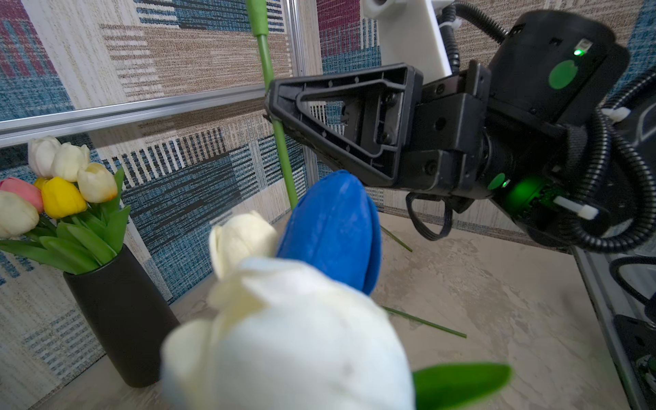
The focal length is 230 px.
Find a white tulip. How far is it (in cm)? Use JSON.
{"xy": [71, 157], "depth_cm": 26.6}
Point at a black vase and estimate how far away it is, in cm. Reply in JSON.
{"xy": [131, 318], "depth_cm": 33.3}
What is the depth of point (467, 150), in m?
0.117
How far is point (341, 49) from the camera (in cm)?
65.5
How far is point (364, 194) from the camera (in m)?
0.082
